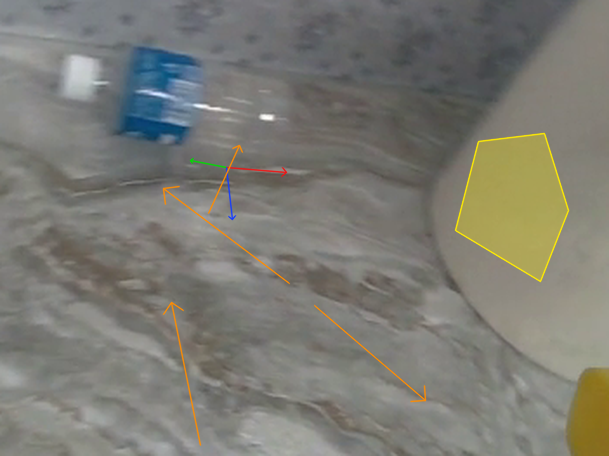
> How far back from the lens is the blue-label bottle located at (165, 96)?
approximately 0.449 metres
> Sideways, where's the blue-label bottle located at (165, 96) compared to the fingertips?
left by 0.045 metres
